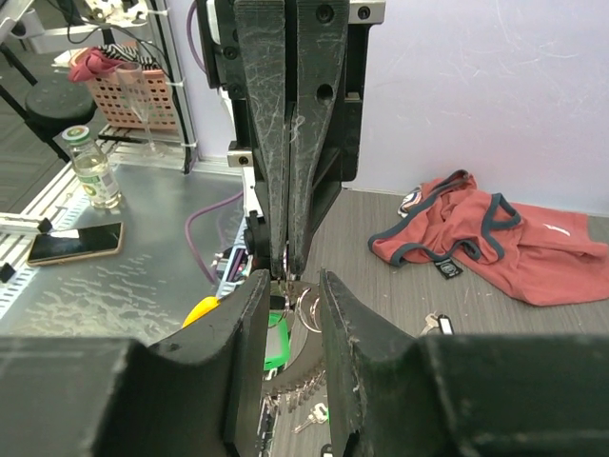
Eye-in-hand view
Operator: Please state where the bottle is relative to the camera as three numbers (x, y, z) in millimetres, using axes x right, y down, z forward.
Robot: (-404, -136, 716)
